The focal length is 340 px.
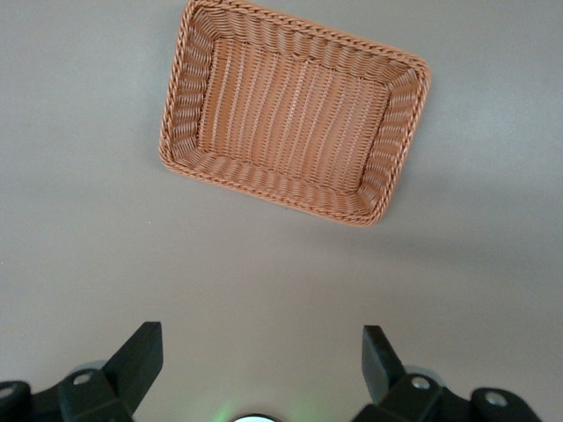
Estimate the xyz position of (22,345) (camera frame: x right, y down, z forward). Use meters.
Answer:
(-0.515, 0.256, 0.665)

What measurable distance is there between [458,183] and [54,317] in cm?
76.9

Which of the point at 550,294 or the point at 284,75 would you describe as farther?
the point at 550,294

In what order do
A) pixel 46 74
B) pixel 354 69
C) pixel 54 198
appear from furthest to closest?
pixel 54 198 → pixel 46 74 → pixel 354 69

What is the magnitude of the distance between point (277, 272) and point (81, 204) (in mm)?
361

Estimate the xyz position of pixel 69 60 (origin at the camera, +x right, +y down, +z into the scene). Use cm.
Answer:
(-33.7, -24.2, 52.8)

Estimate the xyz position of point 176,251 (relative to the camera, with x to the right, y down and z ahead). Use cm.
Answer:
(-19.0, 6.4, 60.1)

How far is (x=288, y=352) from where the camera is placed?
64.2 centimetres

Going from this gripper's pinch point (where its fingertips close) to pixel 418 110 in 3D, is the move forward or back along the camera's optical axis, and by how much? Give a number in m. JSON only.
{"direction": "forward", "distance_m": 0.296}

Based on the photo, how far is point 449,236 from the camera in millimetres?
572

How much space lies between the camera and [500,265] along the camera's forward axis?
1.903ft

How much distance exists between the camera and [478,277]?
587 mm

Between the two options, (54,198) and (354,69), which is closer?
(354,69)

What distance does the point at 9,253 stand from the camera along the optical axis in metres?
0.62

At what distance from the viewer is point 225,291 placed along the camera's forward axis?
2.022 ft

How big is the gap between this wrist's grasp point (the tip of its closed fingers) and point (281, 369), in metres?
0.54

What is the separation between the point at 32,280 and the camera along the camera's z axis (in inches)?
24.74

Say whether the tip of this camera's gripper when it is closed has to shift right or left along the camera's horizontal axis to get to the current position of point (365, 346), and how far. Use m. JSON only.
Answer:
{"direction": "right", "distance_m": 0.045}

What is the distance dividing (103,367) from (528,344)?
73.4 centimetres

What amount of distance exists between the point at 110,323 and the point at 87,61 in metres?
0.46

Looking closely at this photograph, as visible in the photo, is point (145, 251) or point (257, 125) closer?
point (257, 125)

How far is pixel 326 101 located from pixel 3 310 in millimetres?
712

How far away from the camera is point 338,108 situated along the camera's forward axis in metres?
0.52

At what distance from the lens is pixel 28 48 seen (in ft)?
1.73

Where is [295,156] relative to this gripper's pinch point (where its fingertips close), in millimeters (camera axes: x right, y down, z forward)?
(28, -155, 383)

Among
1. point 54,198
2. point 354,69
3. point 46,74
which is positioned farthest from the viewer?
point 54,198

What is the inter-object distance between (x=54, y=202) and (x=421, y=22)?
2.173 ft
